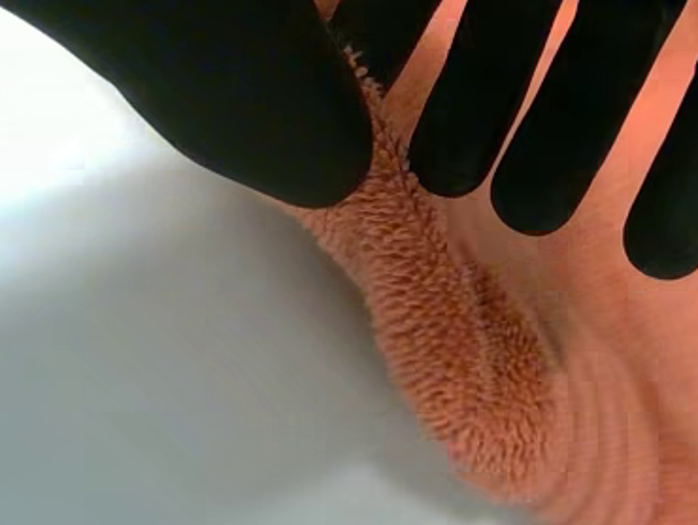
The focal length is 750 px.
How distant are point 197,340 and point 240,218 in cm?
3.3

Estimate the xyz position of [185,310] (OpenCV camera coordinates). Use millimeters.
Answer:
(-34, 10, 163)

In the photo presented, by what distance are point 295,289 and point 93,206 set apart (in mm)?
47

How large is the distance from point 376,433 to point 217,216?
0.06 m

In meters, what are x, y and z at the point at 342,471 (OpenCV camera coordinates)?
(-0.001, 0.045, 0.161)

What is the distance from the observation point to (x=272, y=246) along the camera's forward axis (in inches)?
7.02

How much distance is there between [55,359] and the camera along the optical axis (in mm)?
148

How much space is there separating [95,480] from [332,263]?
72 millimetres

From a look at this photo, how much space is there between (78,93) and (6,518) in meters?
0.09

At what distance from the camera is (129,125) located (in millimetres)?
177

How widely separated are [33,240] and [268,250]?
4.9cm

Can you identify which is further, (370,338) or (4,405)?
(370,338)

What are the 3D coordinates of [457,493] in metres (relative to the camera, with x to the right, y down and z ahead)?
(0.025, 0.053, 0.169)

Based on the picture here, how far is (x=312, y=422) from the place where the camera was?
6.42 inches

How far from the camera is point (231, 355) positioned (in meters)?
0.16

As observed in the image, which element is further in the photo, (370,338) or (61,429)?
(370,338)

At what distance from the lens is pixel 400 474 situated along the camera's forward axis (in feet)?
0.54

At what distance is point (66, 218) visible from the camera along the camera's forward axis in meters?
0.16

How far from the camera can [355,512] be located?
158mm

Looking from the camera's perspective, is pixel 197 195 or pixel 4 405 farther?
pixel 197 195

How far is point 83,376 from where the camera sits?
14.9 cm
